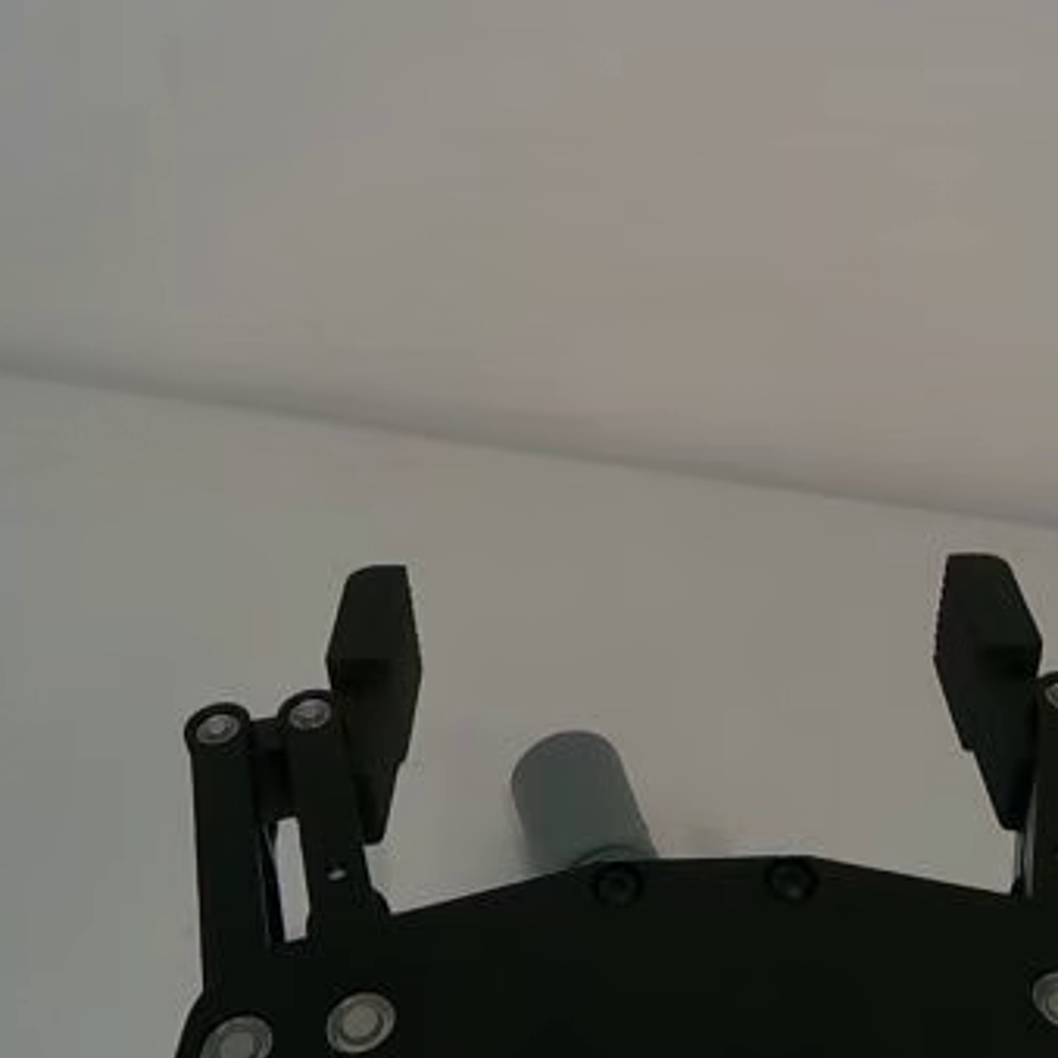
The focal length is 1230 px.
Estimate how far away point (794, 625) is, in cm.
36.8
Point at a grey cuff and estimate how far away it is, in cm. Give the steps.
Pixel: (575, 806)
Edge pixels: (517, 811), (630, 790)
Size in pixels = √((630 - 517)² + (811 - 790)²) = 115 px
Actual size ≈ 2.6 cm
Depth = focal length × actual size / size in pixels = 1230 × 2.6 / 115 = 27.8 cm
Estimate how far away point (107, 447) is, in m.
0.436
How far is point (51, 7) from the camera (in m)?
0.420
